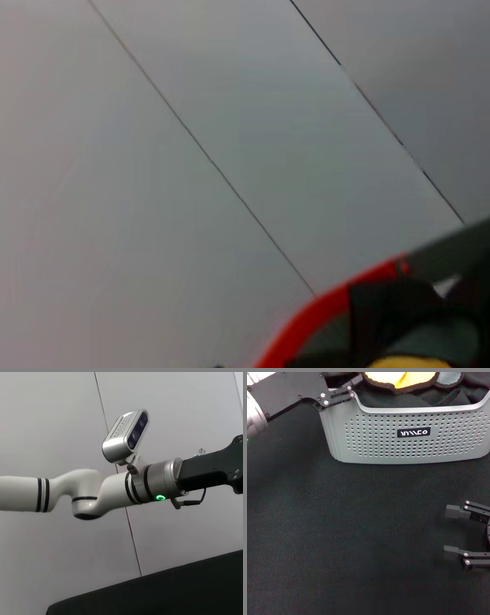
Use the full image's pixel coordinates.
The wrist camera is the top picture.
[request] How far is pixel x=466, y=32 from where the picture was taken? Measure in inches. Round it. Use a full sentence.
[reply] Pixel x=466, y=32 is at a depth of 31 inches.
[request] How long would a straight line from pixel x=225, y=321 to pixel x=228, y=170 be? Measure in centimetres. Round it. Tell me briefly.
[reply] Straight-line distance, pixel x=225, y=321 to pixel x=228, y=170: 18 centimetres.
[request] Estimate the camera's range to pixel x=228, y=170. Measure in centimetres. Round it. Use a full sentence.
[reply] Along the camera's viewing axis, pixel x=228, y=170 is 58 centimetres out.
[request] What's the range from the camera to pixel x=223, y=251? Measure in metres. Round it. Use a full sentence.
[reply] Pixel x=223, y=251 has a depth from the camera of 0.51 metres.
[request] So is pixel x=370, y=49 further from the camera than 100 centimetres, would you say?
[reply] no
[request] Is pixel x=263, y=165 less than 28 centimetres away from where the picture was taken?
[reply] no
